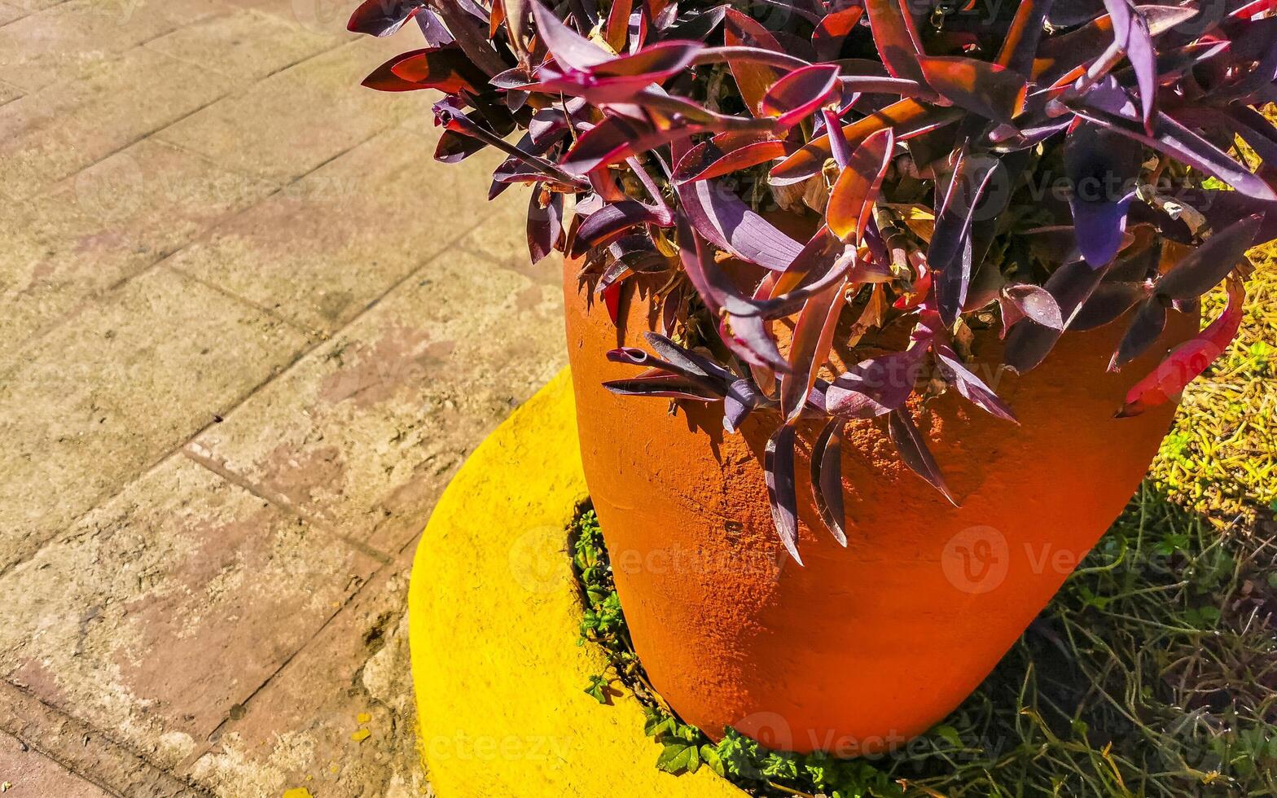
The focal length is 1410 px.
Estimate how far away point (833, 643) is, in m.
1.11
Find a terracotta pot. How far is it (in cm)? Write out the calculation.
Pixel: (892, 564)
Edge pixels: (616, 575), (1132, 493)
Size in pixels = sqrt((1132 - 616)^2 + (575 - 493)^2) = 522 px
True size ≈ 40.1 cm
Depth = focal length * true size / size in pixels = 1410 * 40.1 / 522 = 108.3 cm
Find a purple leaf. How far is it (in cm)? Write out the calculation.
Pixel: (860, 132)
Edge pixels: (771, 173), (958, 109)
Size in pixels = sqrt((958 - 771)^2 + (173 - 109)^2) = 198 px
True size ≈ 11.6 cm
Depth = focal length * true size / size in pixels = 1410 * 11.6 / 198 = 82.6 cm
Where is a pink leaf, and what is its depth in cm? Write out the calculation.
Pixel: (1188, 359)
Edge pixels: (1120, 418), (1245, 298)
Size in pixels = sqrt((1245 - 1120)^2 + (418 - 298)^2) = 173 px
True size ≈ 11.3 cm
Depth = focal length * true size / size in pixels = 1410 * 11.3 / 173 = 92.1 cm
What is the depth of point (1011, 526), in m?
1.02
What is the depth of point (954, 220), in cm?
80.7
